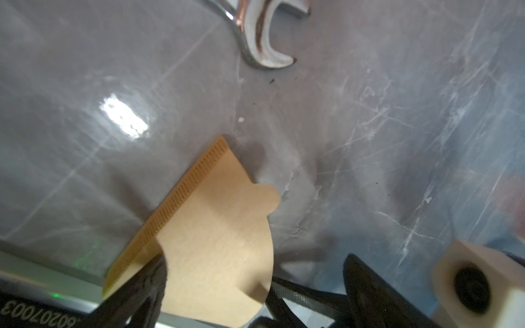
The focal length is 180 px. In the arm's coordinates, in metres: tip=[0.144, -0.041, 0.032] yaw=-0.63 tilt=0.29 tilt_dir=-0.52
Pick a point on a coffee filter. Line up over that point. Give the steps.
Coffee filter: pixel (216, 227)
Where the gripper would land: (248, 246)
Offset right in the image: about -0.016 m
Offset up in the image: about 0.017 m
Image right, in the arm's axes = (cos(yaw), sin(yaw)) = (cos(-0.63), sin(-0.63)) = (0.808, -0.589)
Image up, in the arm's axes = (-sin(yaw), cos(yaw)) = (0.589, 0.808)
Move = offset right * image right + offset up * image up = -0.016 * (0.808, -0.589) + 0.017 * (0.589, 0.808) = (-0.003, 0.023) m
Target = tip + move = (0.144, -0.041) + (-0.003, 0.023) = (0.141, -0.018) m
Distance to move = sqrt((-0.003)^2 + 0.023^2) = 0.023 m
Lined up before the move (within 0.02 m)? 0.023 >= 0.02, so no
